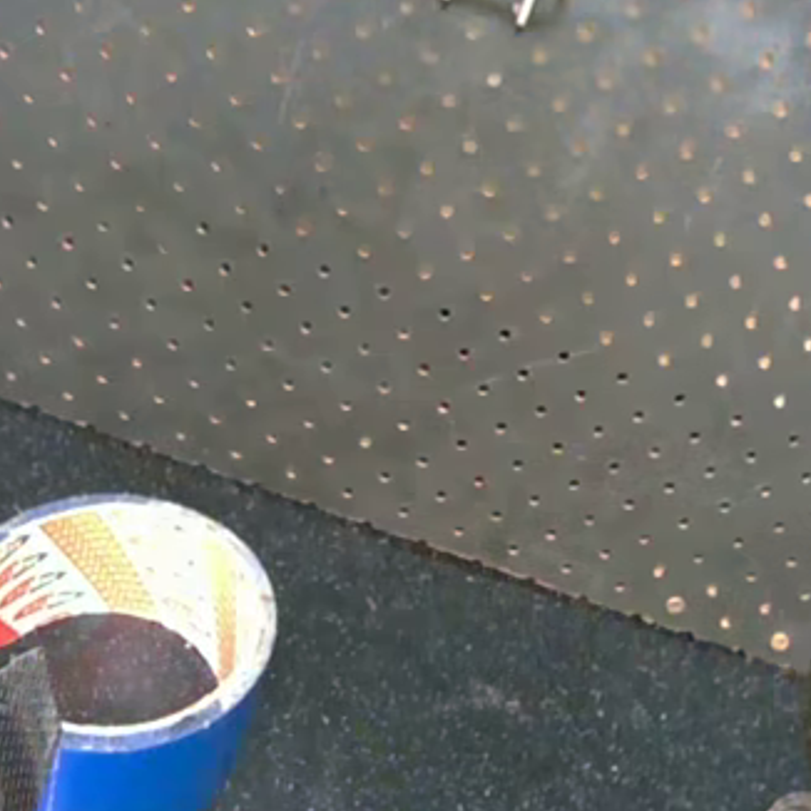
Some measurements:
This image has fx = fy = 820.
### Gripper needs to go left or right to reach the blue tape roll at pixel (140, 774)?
Pretty sure it's left.

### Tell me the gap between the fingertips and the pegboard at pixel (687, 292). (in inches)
approx 10 inches

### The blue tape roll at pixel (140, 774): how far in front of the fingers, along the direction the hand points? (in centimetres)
That'd be 6 centimetres.

